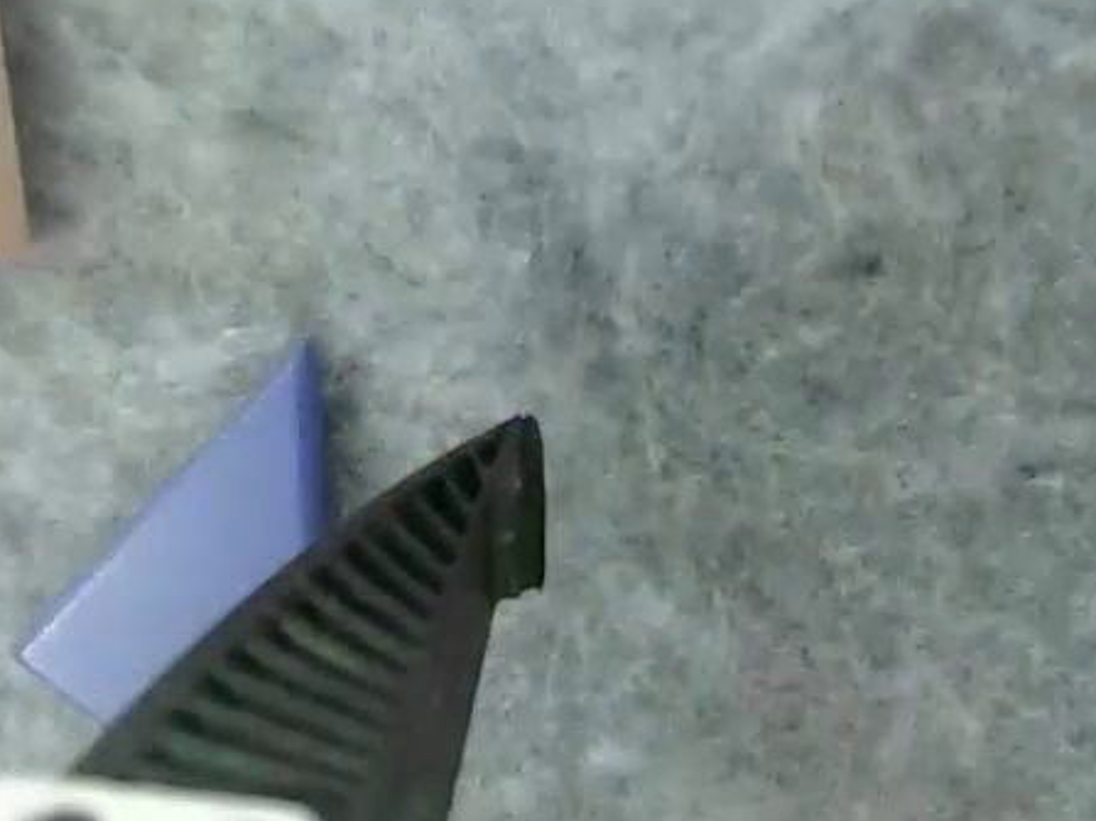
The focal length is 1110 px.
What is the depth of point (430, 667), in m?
0.092
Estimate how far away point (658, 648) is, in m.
0.142
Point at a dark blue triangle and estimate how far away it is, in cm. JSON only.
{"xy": [241, 508], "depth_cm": 12.9}
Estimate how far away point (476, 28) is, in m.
0.135
